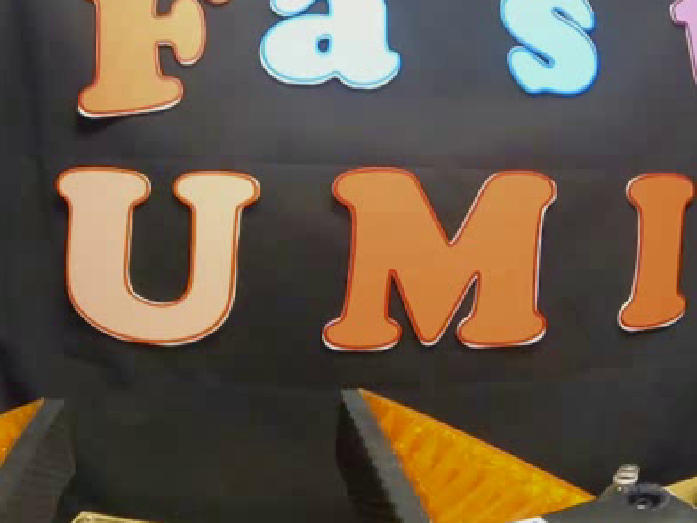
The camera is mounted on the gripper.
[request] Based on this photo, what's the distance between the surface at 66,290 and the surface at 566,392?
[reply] 33.7 inches
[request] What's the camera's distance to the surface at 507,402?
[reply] 35.5 inches
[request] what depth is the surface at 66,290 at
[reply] 33.2 inches
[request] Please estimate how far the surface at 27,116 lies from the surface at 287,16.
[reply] 19.8 inches
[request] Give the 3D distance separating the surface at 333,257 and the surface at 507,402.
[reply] 16.0 inches
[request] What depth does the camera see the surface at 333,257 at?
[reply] 34.0 inches
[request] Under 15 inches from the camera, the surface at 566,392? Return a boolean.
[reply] False
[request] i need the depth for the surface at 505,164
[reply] 34.8 inches
